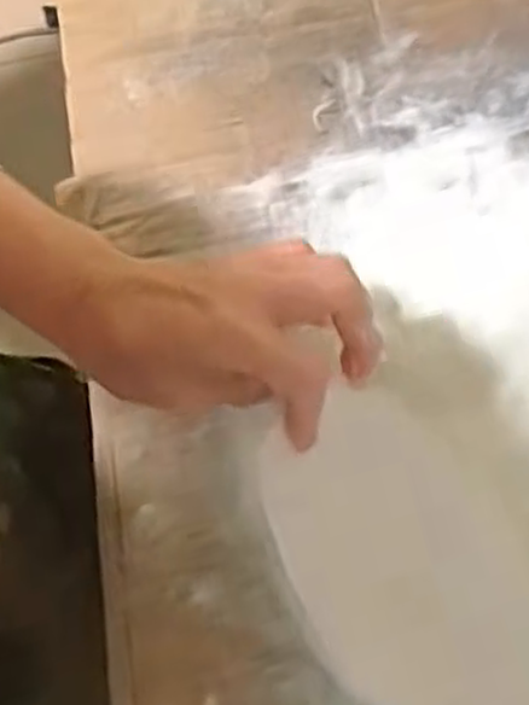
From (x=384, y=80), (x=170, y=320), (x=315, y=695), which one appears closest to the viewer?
(x=170, y=320)

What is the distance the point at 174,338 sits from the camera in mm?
370

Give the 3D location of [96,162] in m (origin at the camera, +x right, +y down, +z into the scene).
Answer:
(-0.093, -0.107, 0.518)

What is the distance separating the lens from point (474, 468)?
0.430 metres

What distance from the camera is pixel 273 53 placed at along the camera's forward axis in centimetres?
52.4

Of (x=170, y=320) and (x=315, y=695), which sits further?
(x=315, y=695)

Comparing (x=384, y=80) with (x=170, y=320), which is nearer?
(x=170, y=320)

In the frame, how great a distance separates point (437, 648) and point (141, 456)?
159 millimetres

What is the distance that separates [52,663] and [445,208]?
12.60 inches

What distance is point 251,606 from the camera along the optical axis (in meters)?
0.435

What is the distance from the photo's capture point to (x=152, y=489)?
1.502 feet

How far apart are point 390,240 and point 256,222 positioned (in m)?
0.070

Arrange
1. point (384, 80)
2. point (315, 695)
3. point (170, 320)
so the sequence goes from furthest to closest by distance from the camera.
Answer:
1. point (384, 80)
2. point (315, 695)
3. point (170, 320)

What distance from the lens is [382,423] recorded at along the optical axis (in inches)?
17.06

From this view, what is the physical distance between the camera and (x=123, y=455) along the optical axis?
1.529 ft

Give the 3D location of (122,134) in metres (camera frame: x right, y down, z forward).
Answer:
(-0.080, -0.124, 0.521)

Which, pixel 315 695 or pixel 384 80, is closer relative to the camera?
pixel 315 695

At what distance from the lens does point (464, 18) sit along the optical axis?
0.516 metres

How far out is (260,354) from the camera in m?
0.371

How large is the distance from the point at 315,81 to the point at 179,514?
0.244 metres

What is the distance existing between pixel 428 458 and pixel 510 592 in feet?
0.215

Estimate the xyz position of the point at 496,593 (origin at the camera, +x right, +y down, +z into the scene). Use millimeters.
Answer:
(102, 102, 421)

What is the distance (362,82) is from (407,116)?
0.105ft
